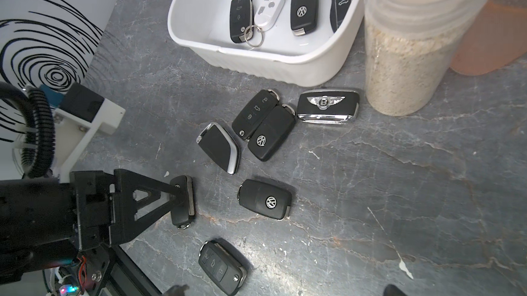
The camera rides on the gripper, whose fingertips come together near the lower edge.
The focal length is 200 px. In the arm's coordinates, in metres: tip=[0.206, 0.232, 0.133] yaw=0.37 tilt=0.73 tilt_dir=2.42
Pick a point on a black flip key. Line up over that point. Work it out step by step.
Black flip key: at (309, 15)
Going straight down, the gripper lands at: (332, 247)
Gap right in the image ≈ -0.016 m
Gap up in the image ≈ 0.251 m
Image right, in the arm's axes = (cos(yaw), sin(yaw)) = (cos(0.37), sin(0.37)) = (0.932, 0.362)
Image up, in the arm's axes = (-sin(yaw), cos(yaw)) = (-0.362, 0.932)
Move = gap right · image right + gap up · image up = -0.016 · (0.932, 0.362) + 0.251 · (-0.362, 0.932) = (-0.106, 0.228) m
Goal = tip + move = (0.206, 0.232) + (-0.106, 0.228) = (0.100, 0.460) m
Distance to move = √((-0.106)² + 0.228²) = 0.251 m
Lined up before the move (within 0.02 m)? 0.251 ≥ 0.02, so no
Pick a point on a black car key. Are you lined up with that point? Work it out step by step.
Black car key: at (263, 198)
Going straight down, the gripper lands at: (332, 247)
Gap right in the image ≈ -0.073 m
Gap up in the image ≈ 0.048 m
Image right, in the arm's axes = (cos(yaw), sin(yaw)) = (cos(0.37), sin(0.37)) = (0.932, 0.362)
Image up, in the arm's axes = (-sin(yaw), cos(yaw)) = (-0.362, 0.932)
Move = gap right · image right + gap up · image up = -0.073 · (0.932, 0.362) + 0.048 · (-0.362, 0.932) = (-0.085, 0.018) m
Goal = tip + move = (0.206, 0.232) + (-0.085, 0.018) = (0.121, 0.250) m
Distance to move = √((-0.085)² + 0.018²) = 0.087 m
Lined up (within 0.02 m)? 0.087 ≥ 0.02, so no
